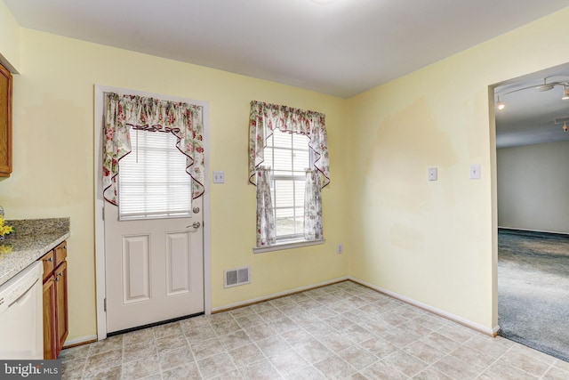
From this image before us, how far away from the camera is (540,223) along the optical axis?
7578 mm

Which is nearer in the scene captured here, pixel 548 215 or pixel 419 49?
pixel 419 49

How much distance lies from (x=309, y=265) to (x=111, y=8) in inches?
120

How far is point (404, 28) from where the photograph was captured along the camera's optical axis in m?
2.11

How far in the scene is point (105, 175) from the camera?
2.27 metres

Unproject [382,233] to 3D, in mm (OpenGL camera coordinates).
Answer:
(1183, -525, -3314)

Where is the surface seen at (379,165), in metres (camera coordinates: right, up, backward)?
(1.14, 0.30, -3.33)

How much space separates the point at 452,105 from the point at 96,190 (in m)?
3.25

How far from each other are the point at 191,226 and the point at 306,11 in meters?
2.06

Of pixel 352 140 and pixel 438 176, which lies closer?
pixel 438 176

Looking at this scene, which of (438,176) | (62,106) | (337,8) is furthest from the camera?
(438,176)

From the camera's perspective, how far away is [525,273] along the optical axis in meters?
3.88

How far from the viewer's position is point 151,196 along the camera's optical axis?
2520 mm

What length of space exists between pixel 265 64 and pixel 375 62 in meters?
1.08

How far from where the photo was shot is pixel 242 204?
117 inches

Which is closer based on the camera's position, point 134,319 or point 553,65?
point 553,65

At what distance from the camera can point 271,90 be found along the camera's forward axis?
3.16 m

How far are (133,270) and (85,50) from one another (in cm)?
191

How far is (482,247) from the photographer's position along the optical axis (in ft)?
7.82

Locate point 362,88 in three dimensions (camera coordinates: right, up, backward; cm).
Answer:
(96, 125, -338)

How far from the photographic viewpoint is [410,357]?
6.64 ft

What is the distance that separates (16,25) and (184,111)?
1.26 meters

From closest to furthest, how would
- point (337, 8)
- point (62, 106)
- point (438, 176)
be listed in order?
point (337, 8) < point (62, 106) < point (438, 176)
